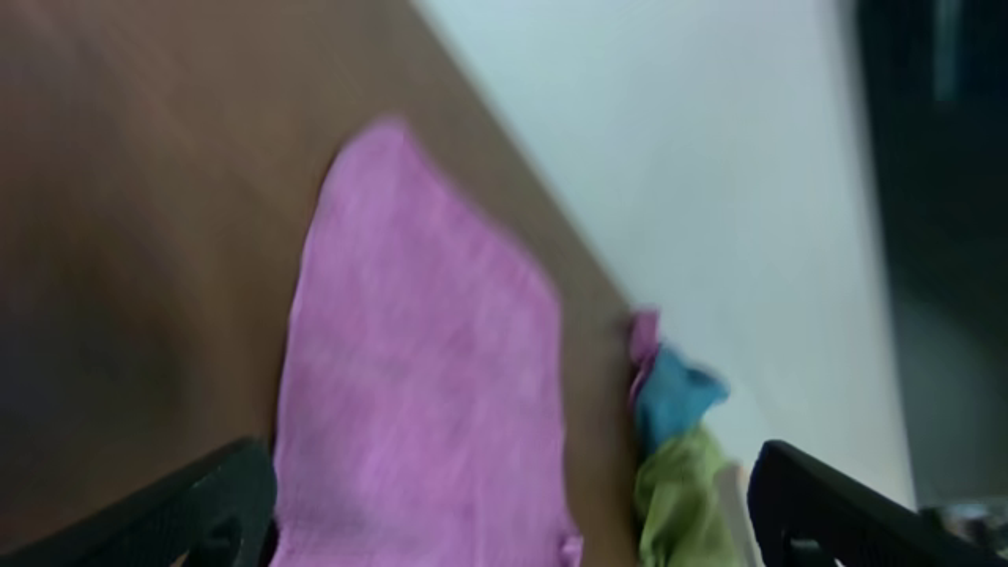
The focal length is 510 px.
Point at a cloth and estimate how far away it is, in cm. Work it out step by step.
Position in the image: (687, 534)
Edge pixels: (635, 506), (717, 495)
Span in the image = √((717 - 635)² + (506 - 495)²) = 83 px
Physical span ≈ 9.5 cm
Depth = focal length × physical span / span in the image = 510 × 9.5 / 83 = 58.4 cm
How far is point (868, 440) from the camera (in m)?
1.221
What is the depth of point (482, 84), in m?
0.603
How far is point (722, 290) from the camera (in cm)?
85.7
